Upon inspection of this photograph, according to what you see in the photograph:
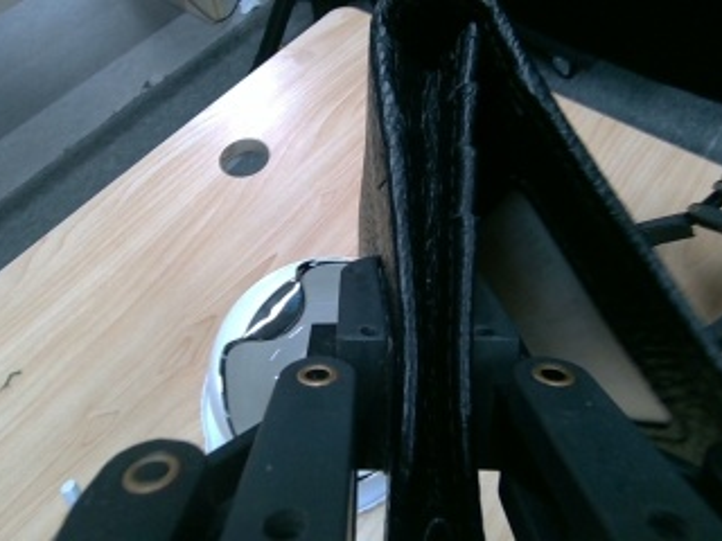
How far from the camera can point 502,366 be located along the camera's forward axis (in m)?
0.079

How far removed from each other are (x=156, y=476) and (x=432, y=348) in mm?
43

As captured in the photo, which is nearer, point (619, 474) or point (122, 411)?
point (619, 474)

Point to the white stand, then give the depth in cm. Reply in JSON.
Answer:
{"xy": [262, 350], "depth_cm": 25.9}

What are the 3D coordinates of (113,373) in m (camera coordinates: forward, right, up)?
(0.378, -0.192, -0.080)

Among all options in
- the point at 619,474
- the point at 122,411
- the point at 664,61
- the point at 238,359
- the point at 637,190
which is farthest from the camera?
the point at 664,61

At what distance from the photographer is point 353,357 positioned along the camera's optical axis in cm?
8.0

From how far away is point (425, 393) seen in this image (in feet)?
0.256

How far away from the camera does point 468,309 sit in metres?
0.078

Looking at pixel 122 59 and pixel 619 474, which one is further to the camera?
pixel 122 59

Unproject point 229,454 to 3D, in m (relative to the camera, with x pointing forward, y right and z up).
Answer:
(0.068, -0.018, -0.026)

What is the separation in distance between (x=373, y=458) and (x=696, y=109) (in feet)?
5.032

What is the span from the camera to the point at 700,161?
44.5 cm

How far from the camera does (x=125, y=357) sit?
38.3 centimetres

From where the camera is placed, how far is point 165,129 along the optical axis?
136.5 cm

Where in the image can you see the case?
(443, 170)

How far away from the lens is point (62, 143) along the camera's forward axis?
1353mm

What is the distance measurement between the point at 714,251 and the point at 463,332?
1.380 feet

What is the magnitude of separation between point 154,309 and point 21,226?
1.087m
